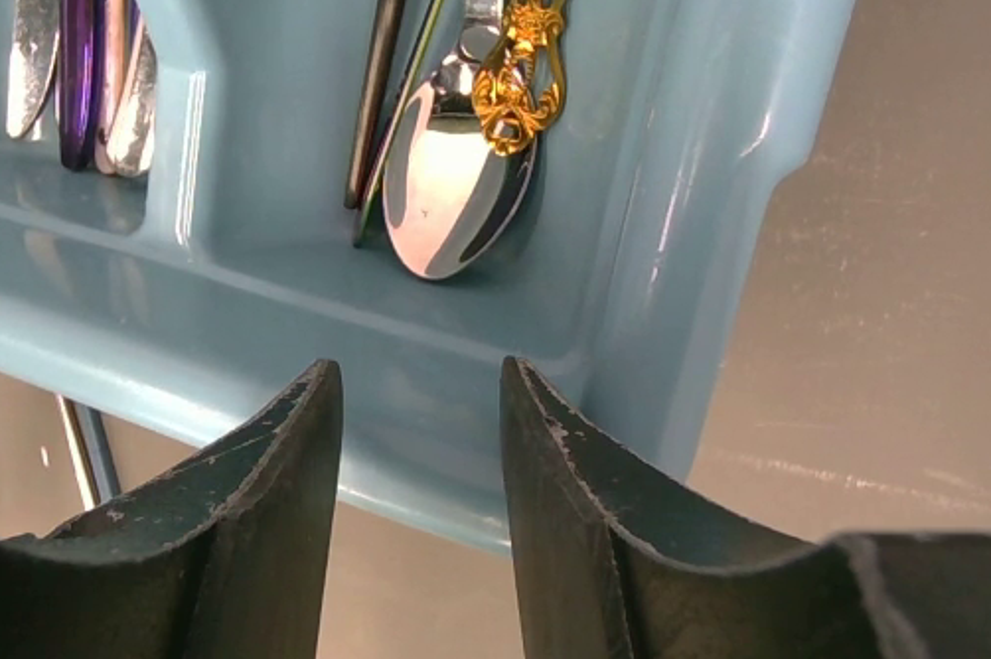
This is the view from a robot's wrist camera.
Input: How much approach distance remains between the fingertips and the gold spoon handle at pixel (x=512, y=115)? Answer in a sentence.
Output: The approach-axis offset between the TCP and the gold spoon handle at pixel (x=512, y=115) is 8.2cm.
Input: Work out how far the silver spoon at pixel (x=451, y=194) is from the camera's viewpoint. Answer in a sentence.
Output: The range from the camera to the silver spoon at pixel (x=451, y=194) is 20.7cm.
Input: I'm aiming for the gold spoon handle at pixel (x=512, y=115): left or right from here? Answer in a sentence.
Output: Horizontally, the gold spoon handle at pixel (x=512, y=115) is offset from the gripper to the right.
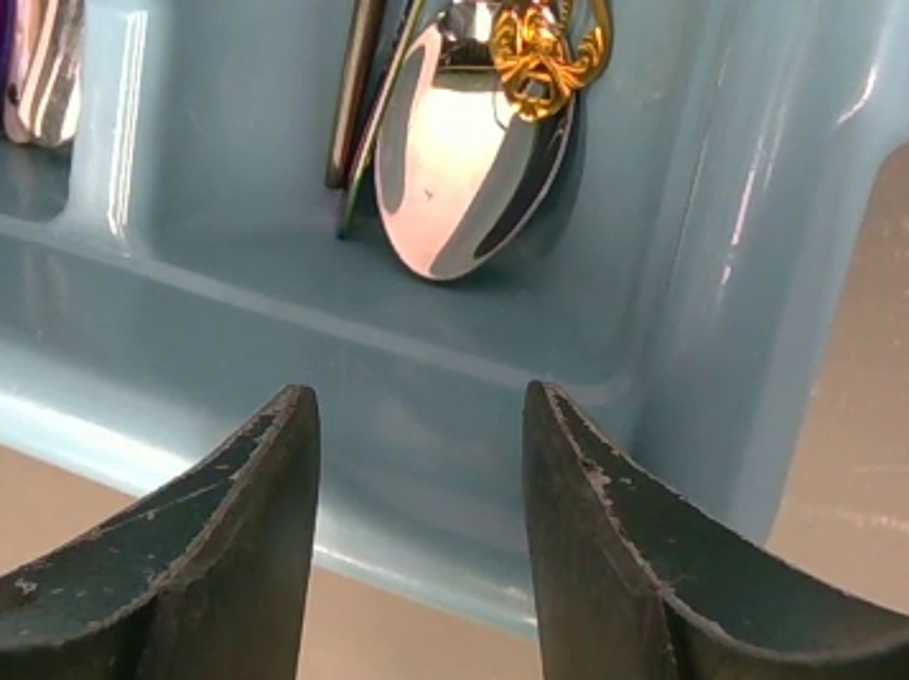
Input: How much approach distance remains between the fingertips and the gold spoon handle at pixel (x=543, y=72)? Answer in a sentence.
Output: The approach-axis offset between the TCP and the gold spoon handle at pixel (x=543, y=72) is 8.3cm.
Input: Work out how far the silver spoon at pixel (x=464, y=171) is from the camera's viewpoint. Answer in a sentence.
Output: The range from the camera to the silver spoon at pixel (x=464, y=171) is 20.7cm.
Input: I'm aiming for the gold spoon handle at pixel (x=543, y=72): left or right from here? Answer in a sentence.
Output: Horizontally, the gold spoon handle at pixel (x=543, y=72) is offset from the gripper to the right.
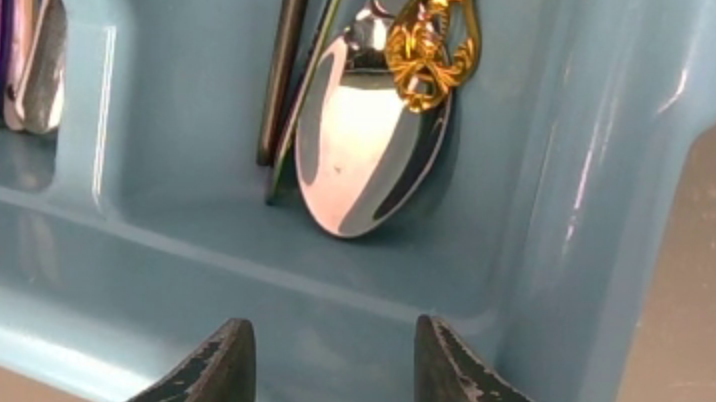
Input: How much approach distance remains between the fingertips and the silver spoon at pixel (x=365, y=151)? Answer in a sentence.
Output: The approach-axis offset between the TCP and the silver spoon at pixel (x=365, y=151) is 6.8cm.
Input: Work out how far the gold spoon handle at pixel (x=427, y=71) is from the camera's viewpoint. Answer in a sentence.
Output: The range from the camera to the gold spoon handle at pixel (x=427, y=71) is 20.5cm.
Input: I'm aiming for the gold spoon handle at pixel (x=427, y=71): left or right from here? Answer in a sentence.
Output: Horizontally, the gold spoon handle at pixel (x=427, y=71) is offset from the gripper to the right.
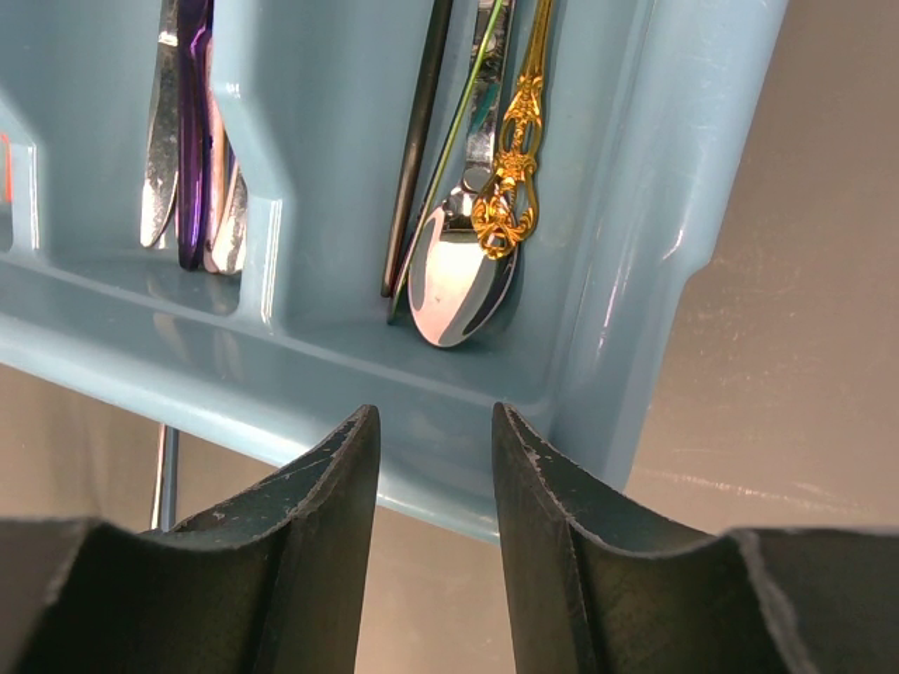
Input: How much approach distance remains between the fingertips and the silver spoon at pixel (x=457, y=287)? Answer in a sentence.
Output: The approach-axis offset between the TCP and the silver spoon at pixel (x=457, y=287) is 6.9cm.
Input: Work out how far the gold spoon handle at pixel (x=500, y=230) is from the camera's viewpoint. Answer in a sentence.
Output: The range from the camera to the gold spoon handle at pixel (x=500, y=230) is 20.4cm.
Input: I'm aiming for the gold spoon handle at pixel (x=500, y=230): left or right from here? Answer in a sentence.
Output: Horizontally, the gold spoon handle at pixel (x=500, y=230) is offset from the gripper to the right.
